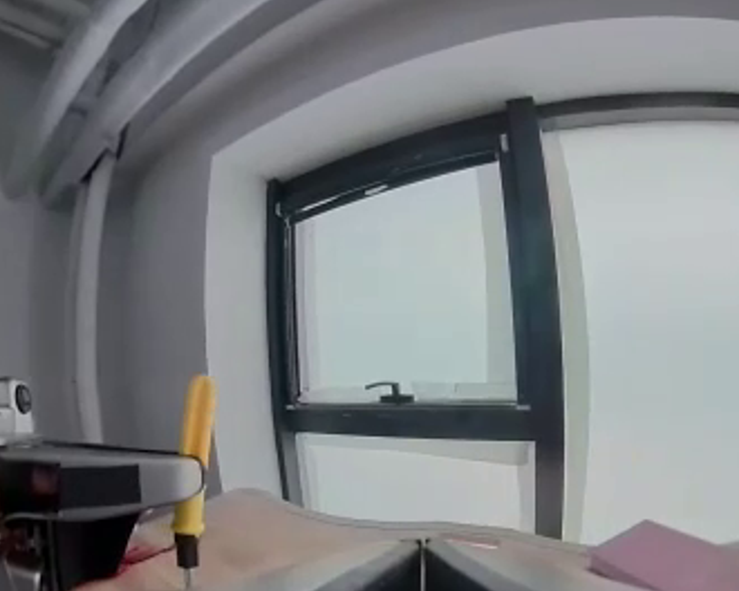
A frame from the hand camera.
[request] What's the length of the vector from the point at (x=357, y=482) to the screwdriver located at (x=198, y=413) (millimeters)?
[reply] 1044 millimeters
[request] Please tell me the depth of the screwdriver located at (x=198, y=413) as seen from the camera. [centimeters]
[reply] 18.2 centimeters
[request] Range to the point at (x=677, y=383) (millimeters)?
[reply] 638 millimeters
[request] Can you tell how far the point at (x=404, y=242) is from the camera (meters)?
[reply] 1.102 meters
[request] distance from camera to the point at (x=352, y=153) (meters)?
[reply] 1.200 meters
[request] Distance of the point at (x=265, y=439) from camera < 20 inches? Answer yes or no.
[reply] no
